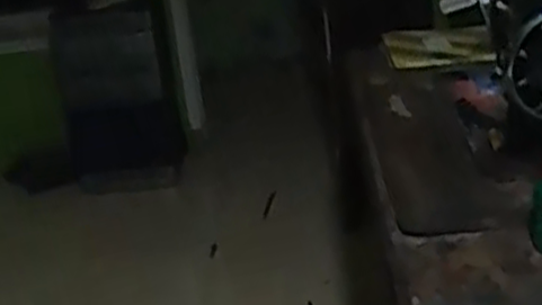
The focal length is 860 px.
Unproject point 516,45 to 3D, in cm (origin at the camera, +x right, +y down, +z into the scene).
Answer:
(25.9, -11.3, 89.7)

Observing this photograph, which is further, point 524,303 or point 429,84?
point 429,84

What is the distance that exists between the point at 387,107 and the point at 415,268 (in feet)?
1.086

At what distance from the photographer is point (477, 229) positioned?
3.089ft

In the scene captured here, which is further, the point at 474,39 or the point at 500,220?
the point at 474,39

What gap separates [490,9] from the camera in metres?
1.113

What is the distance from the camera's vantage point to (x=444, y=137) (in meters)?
1.072

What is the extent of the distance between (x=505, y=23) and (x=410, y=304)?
0.420 metres

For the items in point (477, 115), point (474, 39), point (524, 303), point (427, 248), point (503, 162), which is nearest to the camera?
point (524, 303)

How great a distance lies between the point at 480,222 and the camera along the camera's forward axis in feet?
3.097

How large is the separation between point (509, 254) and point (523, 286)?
1.95 inches

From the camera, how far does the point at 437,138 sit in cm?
107.8

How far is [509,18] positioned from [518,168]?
0.610ft

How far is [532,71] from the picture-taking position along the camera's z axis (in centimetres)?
90.3

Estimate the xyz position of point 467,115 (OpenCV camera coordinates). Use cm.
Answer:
(27.0, -5.1, 117.2)

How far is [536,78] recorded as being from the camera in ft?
2.964

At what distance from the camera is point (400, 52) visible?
134.5 centimetres

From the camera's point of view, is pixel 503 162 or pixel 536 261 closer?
pixel 536 261

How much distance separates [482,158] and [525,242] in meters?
0.163

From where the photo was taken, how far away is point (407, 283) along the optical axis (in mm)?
857

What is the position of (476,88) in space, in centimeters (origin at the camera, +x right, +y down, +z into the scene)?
(28.7, -9.0, 119.1)

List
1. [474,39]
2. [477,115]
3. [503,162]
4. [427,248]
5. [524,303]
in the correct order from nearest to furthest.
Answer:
[524,303], [427,248], [503,162], [477,115], [474,39]

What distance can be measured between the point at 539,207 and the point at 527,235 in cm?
3.9
